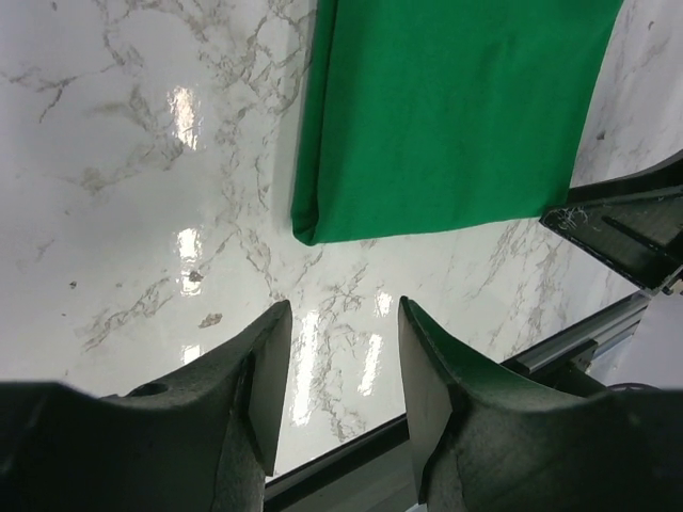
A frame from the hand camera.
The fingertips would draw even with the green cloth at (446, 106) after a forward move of 9.9 centimeters.
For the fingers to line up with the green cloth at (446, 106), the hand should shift 4.9 centimeters right.
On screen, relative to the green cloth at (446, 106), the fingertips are lower.
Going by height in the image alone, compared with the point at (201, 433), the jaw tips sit higher.
